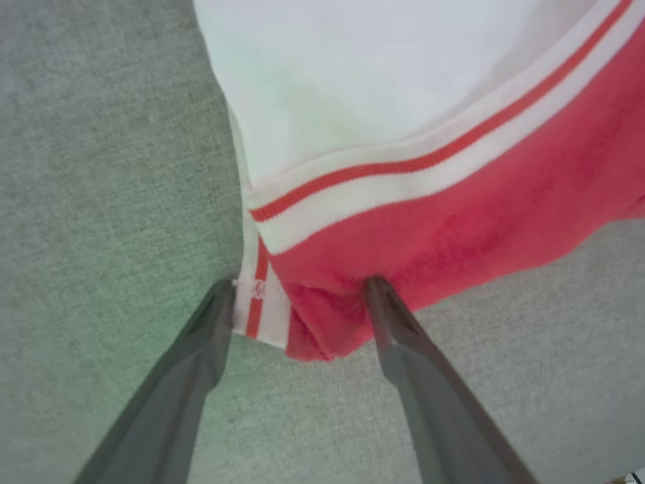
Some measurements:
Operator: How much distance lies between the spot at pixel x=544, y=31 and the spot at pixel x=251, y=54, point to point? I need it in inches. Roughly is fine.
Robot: about 3 inches
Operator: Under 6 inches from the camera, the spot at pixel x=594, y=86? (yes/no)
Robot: yes
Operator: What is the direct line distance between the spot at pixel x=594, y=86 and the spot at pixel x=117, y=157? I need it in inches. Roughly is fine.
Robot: about 6 inches
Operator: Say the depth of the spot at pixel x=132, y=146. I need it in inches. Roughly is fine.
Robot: about 4 inches
